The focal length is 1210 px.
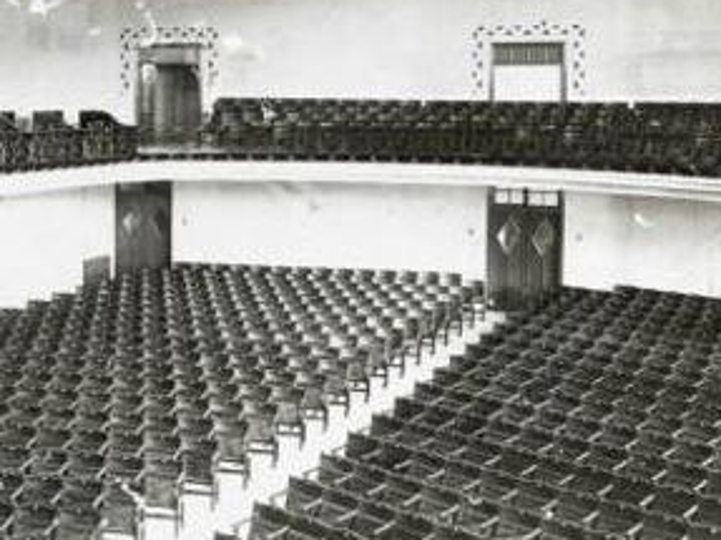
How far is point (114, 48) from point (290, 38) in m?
3.73

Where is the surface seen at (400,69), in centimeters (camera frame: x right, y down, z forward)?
(77, -388, 2334)

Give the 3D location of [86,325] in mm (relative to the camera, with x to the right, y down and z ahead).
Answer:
(-4187, 846, 18268)

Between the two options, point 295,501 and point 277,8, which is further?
point 277,8

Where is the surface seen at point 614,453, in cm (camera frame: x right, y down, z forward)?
(254, 184, 1237)

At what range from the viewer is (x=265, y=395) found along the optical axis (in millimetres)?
14487

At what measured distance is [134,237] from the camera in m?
24.6

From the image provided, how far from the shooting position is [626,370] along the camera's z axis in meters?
15.5

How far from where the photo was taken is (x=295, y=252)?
951 inches

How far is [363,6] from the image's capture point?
23.5 metres

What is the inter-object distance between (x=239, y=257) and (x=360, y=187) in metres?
2.99

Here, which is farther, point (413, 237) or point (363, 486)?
point (413, 237)

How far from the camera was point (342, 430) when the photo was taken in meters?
14.6

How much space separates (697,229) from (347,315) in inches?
262

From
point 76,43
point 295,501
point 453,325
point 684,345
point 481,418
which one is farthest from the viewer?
point 76,43

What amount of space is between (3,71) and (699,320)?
12.7 metres

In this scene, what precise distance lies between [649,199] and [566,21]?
354cm

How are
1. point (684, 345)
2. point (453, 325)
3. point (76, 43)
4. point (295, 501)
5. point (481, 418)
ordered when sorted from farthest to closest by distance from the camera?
point (76, 43), point (453, 325), point (684, 345), point (481, 418), point (295, 501)

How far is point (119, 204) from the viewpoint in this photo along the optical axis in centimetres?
2444

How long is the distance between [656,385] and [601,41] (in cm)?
900

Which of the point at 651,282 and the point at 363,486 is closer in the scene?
the point at 363,486

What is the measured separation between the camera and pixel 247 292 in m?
20.6

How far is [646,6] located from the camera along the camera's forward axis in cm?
2145
